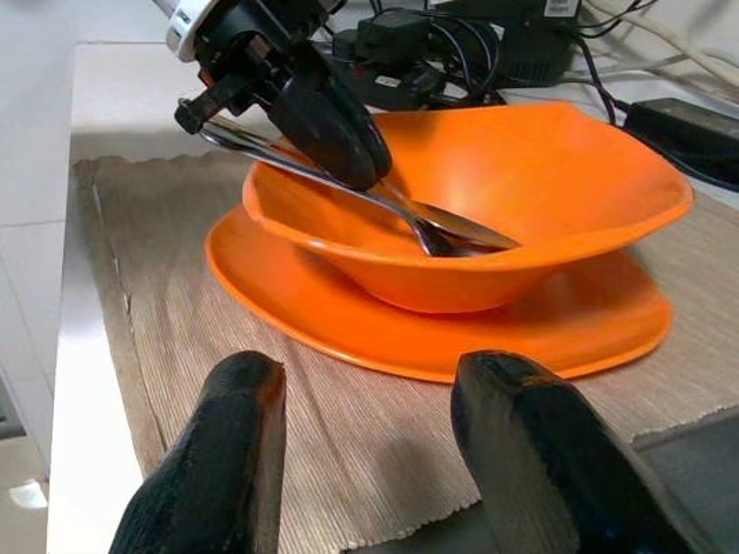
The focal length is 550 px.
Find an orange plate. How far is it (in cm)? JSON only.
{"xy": [543, 172], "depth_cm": 31.2}
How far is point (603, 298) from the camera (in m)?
0.276
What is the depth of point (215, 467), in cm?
6.6
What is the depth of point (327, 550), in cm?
16.6
